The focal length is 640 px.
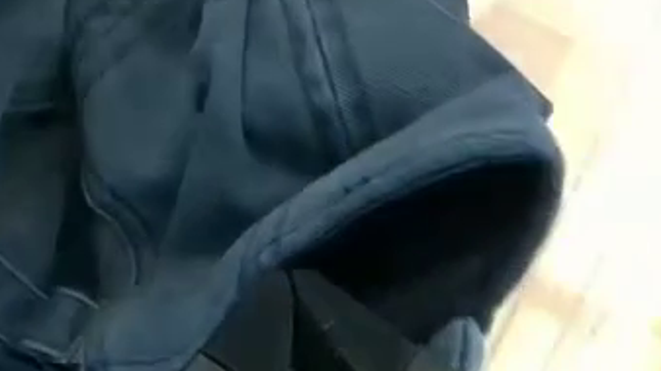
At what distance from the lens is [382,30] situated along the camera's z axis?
13.9 cm

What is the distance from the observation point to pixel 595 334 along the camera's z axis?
277mm

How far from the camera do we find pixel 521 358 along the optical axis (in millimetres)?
276

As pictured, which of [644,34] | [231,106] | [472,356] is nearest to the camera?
[472,356]

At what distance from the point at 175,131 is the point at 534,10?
0.560 ft

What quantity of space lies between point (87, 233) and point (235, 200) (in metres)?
0.044

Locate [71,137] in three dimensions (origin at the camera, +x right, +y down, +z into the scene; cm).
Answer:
(-6.7, -1.2, 15.5)

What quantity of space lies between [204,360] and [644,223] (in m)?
0.246

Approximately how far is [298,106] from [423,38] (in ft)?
0.098

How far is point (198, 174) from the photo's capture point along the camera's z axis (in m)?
0.138

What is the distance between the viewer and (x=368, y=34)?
0.138m

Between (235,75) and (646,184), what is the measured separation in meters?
0.198

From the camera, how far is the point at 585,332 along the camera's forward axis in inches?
10.90

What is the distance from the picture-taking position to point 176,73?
145mm

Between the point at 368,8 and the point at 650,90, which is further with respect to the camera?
the point at 650,90

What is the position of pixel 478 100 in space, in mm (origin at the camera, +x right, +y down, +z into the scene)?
(27, -16, 124)

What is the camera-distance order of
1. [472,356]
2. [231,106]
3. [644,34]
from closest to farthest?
[472,356], [231,106], [644,34]

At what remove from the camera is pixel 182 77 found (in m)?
0.144

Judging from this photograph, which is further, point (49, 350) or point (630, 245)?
point (630, 245)

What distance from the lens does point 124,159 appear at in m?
0.143

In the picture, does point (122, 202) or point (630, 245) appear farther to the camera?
point (630, 245)

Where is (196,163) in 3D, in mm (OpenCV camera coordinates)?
(-30, -5, 138)

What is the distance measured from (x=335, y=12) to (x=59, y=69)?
0.069 metres
